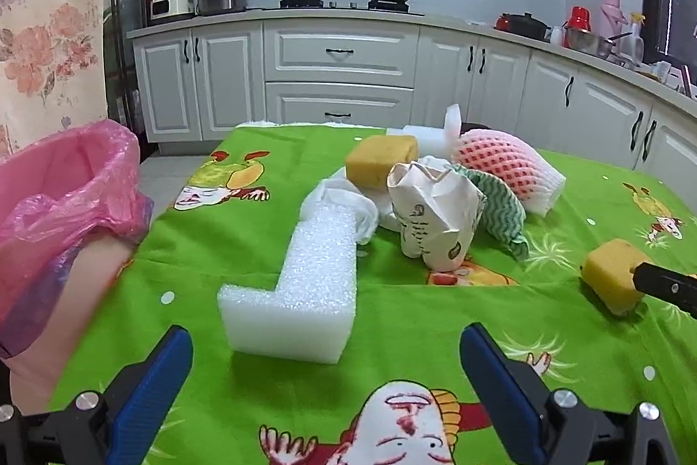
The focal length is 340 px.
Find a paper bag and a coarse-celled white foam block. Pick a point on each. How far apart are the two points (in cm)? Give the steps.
Paper bag: at (437, 206), depth ~ 21.9 cm
Coarse-celled white foam block: at (304, 319), depth ~ 15.1 cm
Gap across the image ~ 10.1 cm
Depth gap = 21.9 - 15.1 = 6.8 cm
Total distance = sqrt(gap across the image**2 + depth gap**2) = sqrt(10.1**2 + 6.8**2) = 12.2 cm
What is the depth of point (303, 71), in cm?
152.8
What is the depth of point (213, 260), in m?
0.244
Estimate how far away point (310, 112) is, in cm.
165.2
